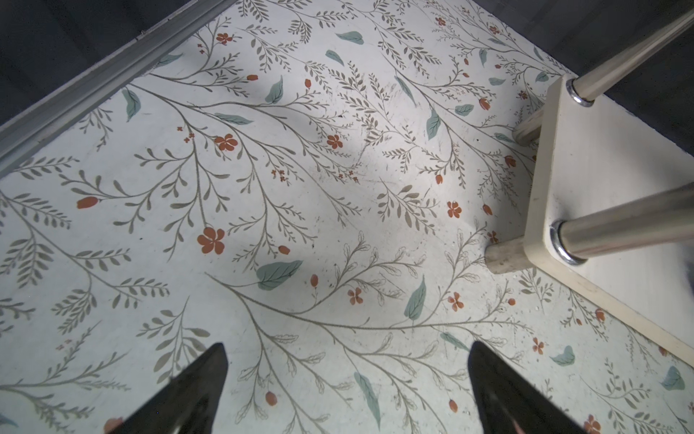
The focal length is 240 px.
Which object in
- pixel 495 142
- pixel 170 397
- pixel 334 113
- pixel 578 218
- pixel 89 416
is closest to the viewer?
pixel 170 397

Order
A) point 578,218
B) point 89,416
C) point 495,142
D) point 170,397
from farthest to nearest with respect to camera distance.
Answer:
point 495,142
point 578,218
point 89,416
point 170,397

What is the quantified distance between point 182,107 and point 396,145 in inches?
7.37

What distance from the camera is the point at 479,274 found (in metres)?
0.218

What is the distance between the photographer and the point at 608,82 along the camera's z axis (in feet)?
0.697

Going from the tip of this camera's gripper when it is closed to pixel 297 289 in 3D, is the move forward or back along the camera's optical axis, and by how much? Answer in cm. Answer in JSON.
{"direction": "forward", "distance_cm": 8.2}

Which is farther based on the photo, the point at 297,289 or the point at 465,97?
the point at 465,97

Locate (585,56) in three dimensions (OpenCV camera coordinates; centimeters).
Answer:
(37.9, -23.9, 38.9)

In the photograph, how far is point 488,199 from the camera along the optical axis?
249 mm

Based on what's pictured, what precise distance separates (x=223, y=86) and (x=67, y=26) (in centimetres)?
14.2

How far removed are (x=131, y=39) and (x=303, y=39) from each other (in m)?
0.183

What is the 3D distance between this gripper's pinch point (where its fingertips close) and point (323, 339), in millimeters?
83

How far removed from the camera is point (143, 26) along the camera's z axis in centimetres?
26.3

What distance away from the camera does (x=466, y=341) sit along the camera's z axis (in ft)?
0.642

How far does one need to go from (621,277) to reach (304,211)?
9.08 inches

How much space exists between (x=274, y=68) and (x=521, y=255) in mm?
263

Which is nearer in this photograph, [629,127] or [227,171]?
[227,171]

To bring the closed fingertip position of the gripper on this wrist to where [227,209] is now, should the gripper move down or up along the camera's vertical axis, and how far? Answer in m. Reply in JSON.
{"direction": "up", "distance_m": 0.056}

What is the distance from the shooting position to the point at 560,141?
202 mm

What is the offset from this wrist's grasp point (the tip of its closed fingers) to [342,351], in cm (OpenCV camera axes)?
(-0.3, 3.7, 7.7)

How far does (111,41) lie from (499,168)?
0.417 m

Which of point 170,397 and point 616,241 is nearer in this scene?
point 170,397

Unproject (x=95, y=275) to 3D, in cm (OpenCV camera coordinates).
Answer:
(-15.4, 3.4, 14.9)

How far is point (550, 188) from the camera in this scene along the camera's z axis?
0.181m

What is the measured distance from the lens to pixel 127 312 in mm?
147

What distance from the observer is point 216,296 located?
6.38 inches

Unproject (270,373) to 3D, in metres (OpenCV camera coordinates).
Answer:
(-0.049, 0.094, 0.156)
